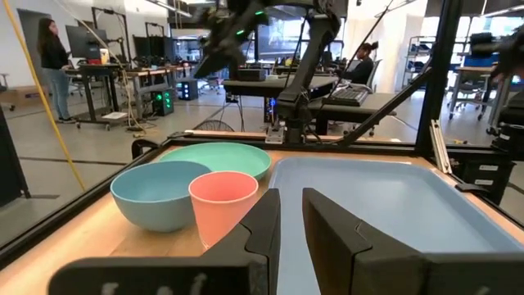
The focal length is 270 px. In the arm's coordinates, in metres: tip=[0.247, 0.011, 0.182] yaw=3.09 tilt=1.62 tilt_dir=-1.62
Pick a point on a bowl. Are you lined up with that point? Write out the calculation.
Bowl: at (150, 188)
Spot straight below the gripper: below the image
Gap right in the image ≈ -0.203 m
Gap up in the image ≈ 0.314 m
Image right, in the arm's axes = (cos(yaw), sin(yaw)) = (cos(3.09), sin(3.09)) = (-0.999, 0.052)
Image up, in the arm's axes = (-sin(yaw), cos(yaw)) = (-0.052, -0.999)
Move = gap right × image right + gap up × image up = -0.203 × (-0.999, 0.052) + 0.314 × (-0.052, -0.999) = (0.186, -0.324) m
New position = tip + move = (0.247, 0.011) + (0.186, -0.324) = (0.433, -0.313) m
Length of the move = √(0.186² + (-0.324)²) = 0.374 m
Lined up (within 0.02 m)? 0.374 ≥ 0.02, so no
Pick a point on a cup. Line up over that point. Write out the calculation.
Cup: at (223, 191)
Spot straight below the gripper: below the image
Gap right in the image ≈ -0.063 m
Gap up in the image ≈ 0.221 m
Image right, in the arm's axes = (cos(yaw), sin(yaw)) = (cos(3.09), sin(3.09)) = (-0.999, 0.052)
Image up, in the arm's axes = (-sin(yaw), cos(yaw)) = (-0.052, -0.999)
Move = gap right × image right + gap up × image up = -0.063 × (-0.999, 0.052) + 0.221 × (-0.052, -0.999) = (0.051, -0.224) m
New position = tip + move = (0.247, 0.011) + (0.051, -0.224) = (0.298, -0.213) m
Length of the move = √(0.051² + (-0.224)²) = 0.230 m
Already lined up (within 0.02 m)? 0.230 ≥ 0.02, so no
